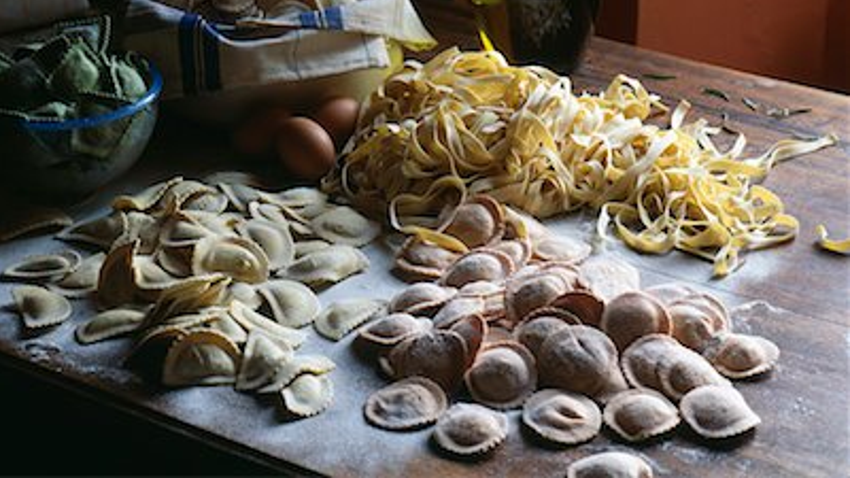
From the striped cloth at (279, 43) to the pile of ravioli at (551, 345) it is 0.41 metres.
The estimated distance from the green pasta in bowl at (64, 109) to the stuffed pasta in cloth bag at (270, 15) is 0.20 metres.
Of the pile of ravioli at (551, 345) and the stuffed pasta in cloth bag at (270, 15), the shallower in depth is the pile of ravioli.
